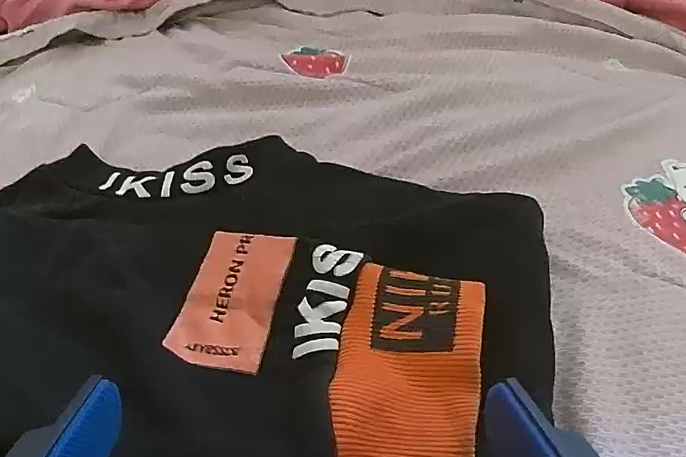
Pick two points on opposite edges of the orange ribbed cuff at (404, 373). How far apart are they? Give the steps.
True span ≈ 5.0 cm
Edges: (335, 370), (479, 378)
Apparent span = √((479 − 335)² + (378 − 370)²) = 144 px
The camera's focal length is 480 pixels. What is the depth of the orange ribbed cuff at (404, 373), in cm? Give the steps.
Depth = focal length × true span / apparent span = 480 × 5.0 / 144 = 16.7 cm
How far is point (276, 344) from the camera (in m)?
0.185
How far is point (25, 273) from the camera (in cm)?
20.7
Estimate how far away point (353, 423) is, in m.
0.147
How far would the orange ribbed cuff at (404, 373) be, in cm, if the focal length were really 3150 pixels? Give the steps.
Depth = focal length × true span / apparent span = 3150 × 5.0 / 144 = 109.4 cm
